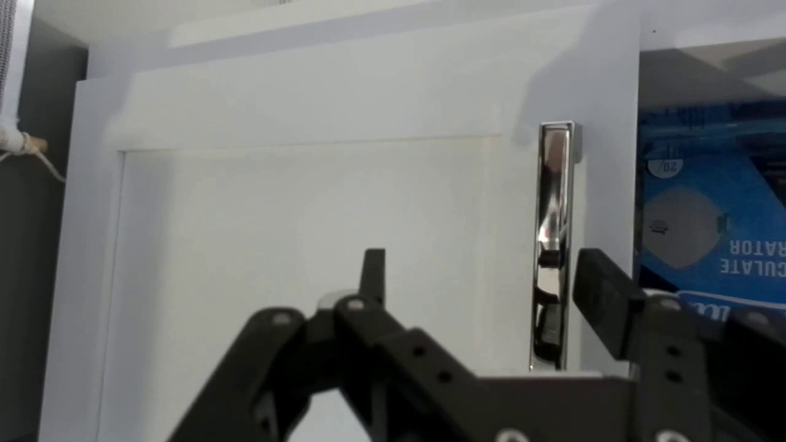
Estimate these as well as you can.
At full length, the chrome bar handle @ (554, 203) measures close to 9.6 centimeters.
The image puts the chrome bar handle @ (554, 203) at a depth of 17.9 centimeters.
